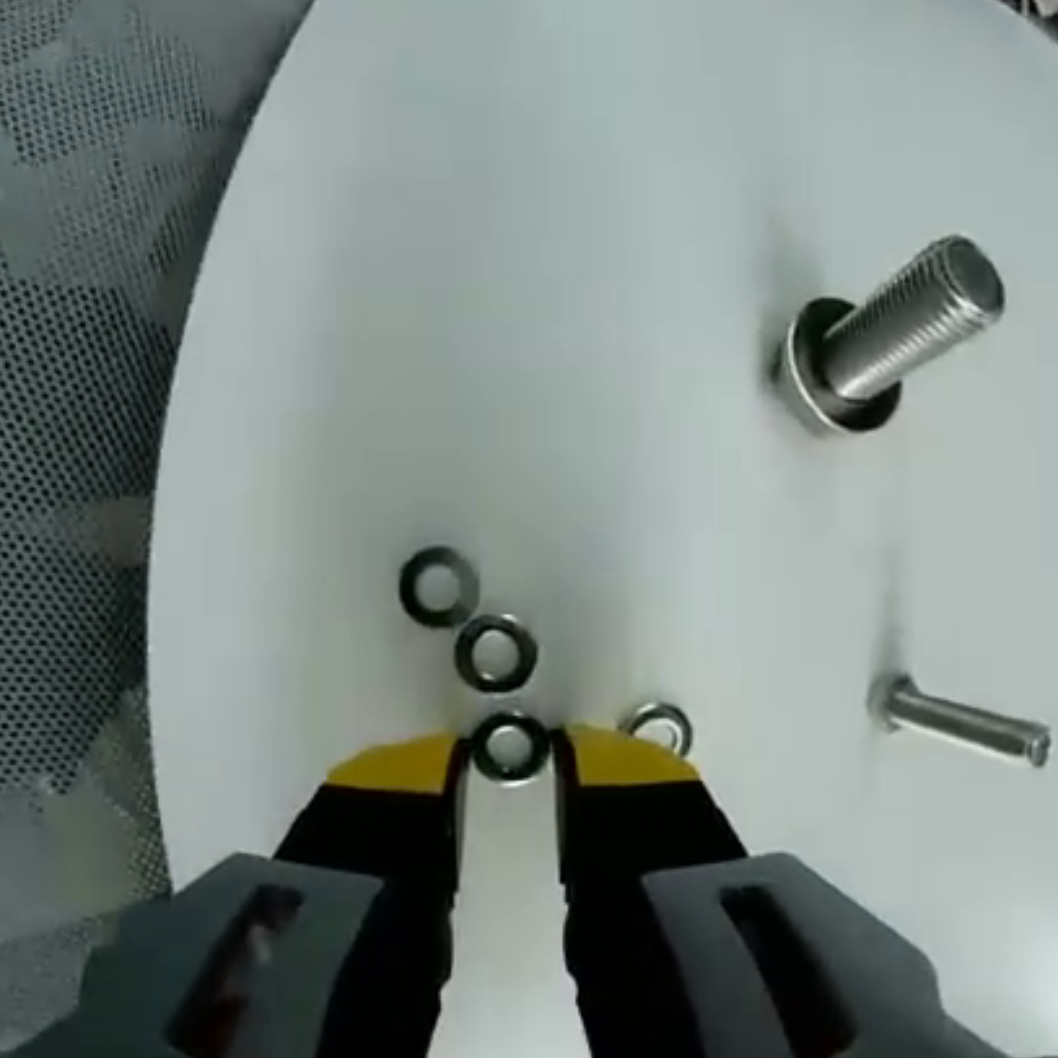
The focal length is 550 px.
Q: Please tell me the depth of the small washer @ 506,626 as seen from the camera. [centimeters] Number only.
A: 12.6
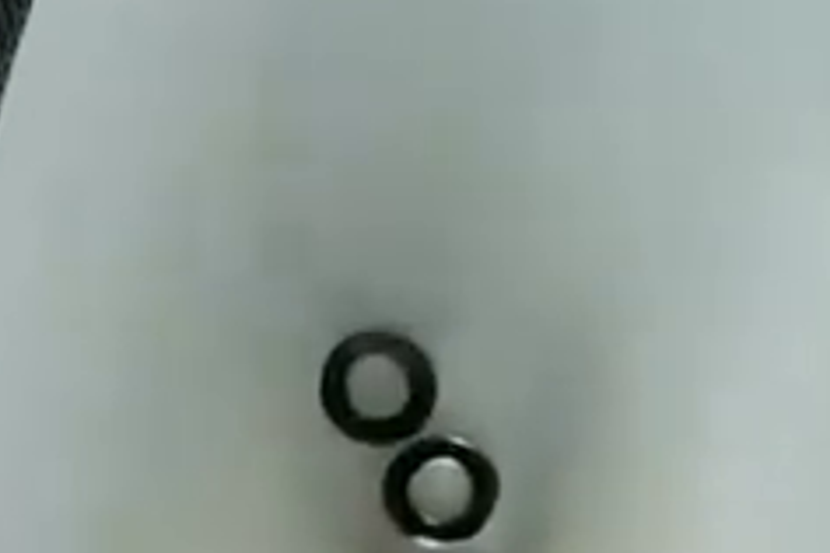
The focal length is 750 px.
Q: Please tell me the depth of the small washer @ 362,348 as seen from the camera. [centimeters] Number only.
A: 12.2
